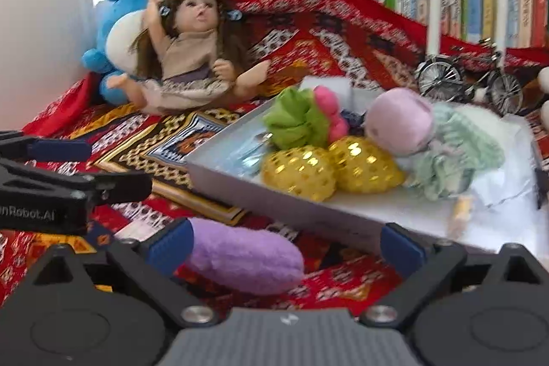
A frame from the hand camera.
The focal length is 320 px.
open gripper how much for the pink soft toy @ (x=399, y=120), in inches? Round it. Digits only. 2
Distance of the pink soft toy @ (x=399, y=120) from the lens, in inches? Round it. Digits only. 9
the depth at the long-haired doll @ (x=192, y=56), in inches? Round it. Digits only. 17
